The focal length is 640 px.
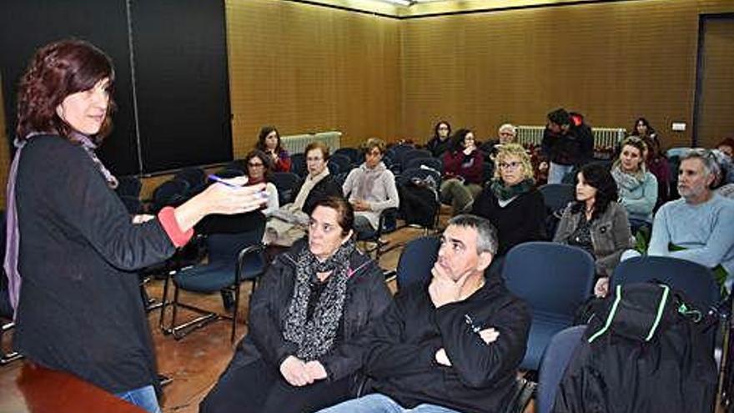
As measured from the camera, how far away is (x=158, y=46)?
773 centimetres

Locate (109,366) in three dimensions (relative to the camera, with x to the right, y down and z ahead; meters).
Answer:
(-0.63, 0.39, 1.57)

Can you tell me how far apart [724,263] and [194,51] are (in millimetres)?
6674

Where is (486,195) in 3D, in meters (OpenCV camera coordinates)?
(0.86, -0.08, 4.60)

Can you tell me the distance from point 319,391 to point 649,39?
958cm

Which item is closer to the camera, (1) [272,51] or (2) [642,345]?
(2) [642,345]

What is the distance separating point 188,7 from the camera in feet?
26.7

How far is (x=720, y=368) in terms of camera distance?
2.30 meters

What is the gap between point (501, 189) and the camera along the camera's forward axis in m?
4.48

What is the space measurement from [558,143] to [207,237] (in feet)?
13.9

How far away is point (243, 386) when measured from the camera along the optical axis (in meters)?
2.70

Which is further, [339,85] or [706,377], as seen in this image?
[339,85]

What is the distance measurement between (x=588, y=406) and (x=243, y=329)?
3.05m

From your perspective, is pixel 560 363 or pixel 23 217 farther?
pixel 560 363

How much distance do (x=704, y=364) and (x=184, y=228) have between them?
5.63ft

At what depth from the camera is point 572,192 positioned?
17.4 ft

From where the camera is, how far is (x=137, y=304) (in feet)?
5.19

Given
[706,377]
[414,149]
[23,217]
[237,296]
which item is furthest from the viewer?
[414,149]

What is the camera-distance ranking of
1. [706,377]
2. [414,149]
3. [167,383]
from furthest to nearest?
[414,149] → [167,383] → [706,377]

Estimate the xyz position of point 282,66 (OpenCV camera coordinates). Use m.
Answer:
(-1.30, -2.15, 9.88)

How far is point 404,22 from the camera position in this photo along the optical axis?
41.0 feet

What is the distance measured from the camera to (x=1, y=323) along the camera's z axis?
13.8ft

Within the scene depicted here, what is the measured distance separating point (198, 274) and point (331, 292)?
1955 millimetres
